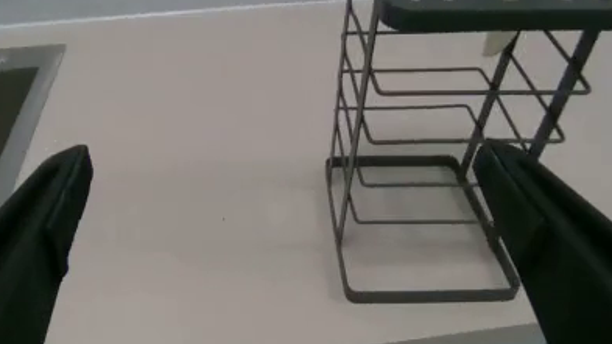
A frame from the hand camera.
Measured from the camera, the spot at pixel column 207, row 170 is 441 mm away.
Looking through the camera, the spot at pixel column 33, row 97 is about 521 mm away.
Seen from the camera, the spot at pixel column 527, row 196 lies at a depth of 113 mm.
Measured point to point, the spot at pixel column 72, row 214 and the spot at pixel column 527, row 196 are 99 mm apart.
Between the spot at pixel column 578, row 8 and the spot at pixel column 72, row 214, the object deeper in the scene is the spot at pixel column 578, row 8.
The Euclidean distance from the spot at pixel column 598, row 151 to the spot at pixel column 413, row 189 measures 193 mm.
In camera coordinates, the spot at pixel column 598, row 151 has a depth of 498 mm.
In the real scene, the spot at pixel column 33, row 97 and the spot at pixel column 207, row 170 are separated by 234 mm, point to point.
